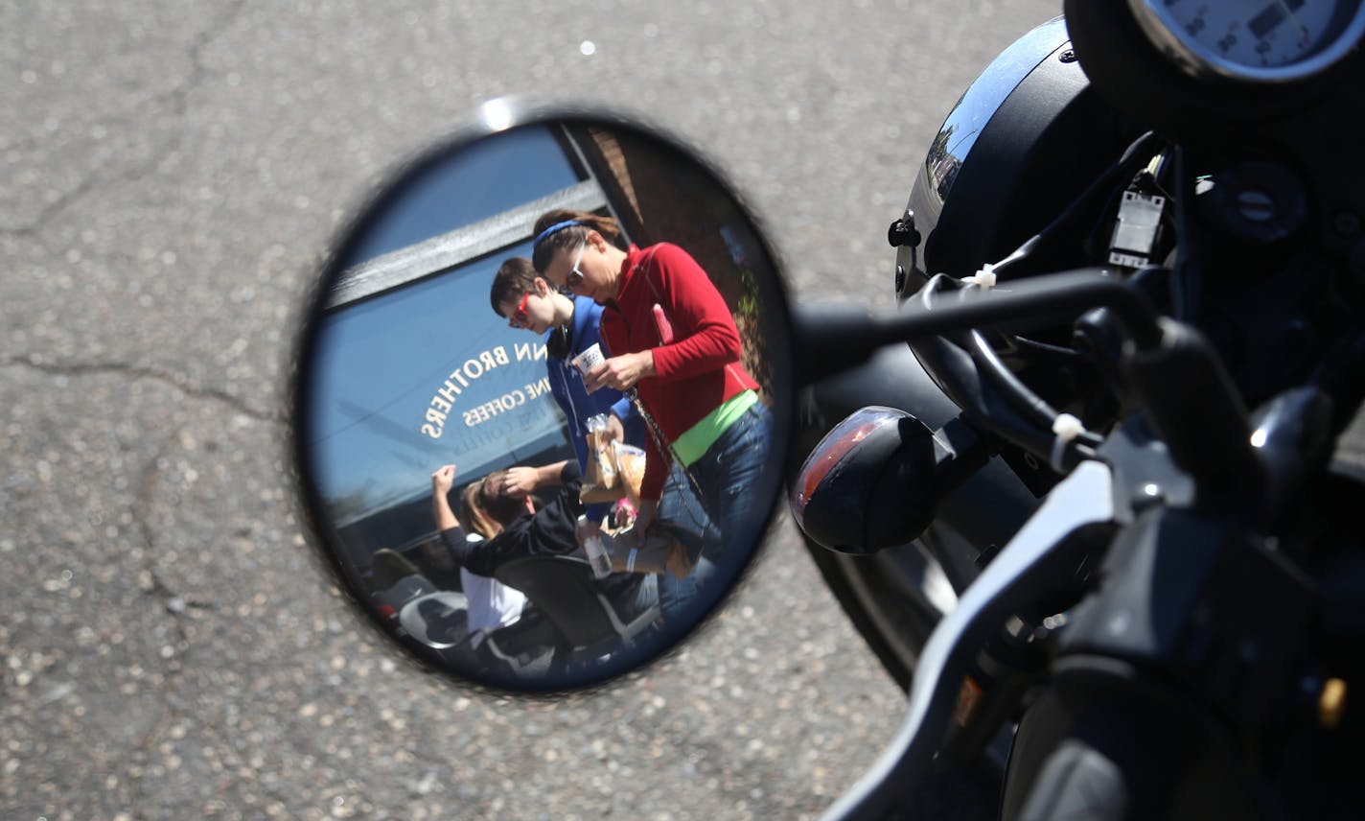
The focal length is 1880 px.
camera to the brake lever distance pls
Measure in inches. A rough figure will do. Use a full sentence. The brake lever sits 20 inches from the camera.
